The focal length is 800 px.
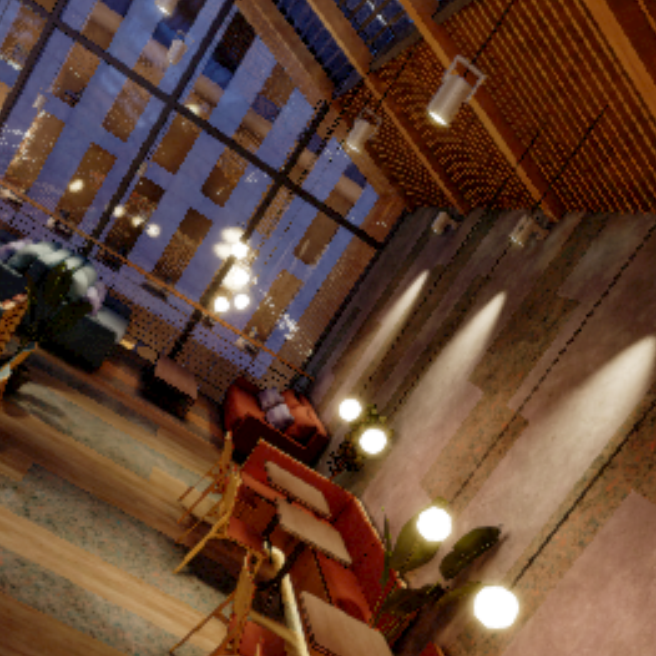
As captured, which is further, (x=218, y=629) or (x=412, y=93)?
(x=412, y=93)

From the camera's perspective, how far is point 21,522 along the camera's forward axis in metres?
5.06

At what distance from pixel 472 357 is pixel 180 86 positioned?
714 centimetres

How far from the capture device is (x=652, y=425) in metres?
4.92

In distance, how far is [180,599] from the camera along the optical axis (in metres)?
5.42

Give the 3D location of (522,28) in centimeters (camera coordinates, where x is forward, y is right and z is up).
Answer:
(640, 139, 212)

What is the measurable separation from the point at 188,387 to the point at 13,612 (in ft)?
21.0

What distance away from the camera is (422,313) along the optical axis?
987 cm

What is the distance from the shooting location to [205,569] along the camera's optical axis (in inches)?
243

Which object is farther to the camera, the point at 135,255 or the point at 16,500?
the point at 135,255

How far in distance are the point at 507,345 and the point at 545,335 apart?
542 mm

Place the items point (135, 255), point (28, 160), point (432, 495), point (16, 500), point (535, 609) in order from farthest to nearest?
point (28, 160), point (135, 255), point (432, 495), point (16, 500), point (535, 609)

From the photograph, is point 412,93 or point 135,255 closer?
point 412,93

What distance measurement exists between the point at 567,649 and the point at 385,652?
3.47ft

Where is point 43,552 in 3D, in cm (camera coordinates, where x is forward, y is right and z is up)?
(487, -184, -146)

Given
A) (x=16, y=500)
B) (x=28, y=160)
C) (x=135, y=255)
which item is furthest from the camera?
(x=28, y=160)

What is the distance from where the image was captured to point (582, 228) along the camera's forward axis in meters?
7.43

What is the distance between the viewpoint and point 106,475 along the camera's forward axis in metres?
6.76

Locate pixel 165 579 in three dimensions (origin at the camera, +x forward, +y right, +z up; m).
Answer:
(5.57, -1.19, -1.86)

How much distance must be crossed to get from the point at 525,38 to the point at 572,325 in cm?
215

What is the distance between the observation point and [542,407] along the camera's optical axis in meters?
6.13

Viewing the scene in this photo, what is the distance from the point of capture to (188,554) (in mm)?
5789

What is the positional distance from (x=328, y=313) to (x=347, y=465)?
6.39 m
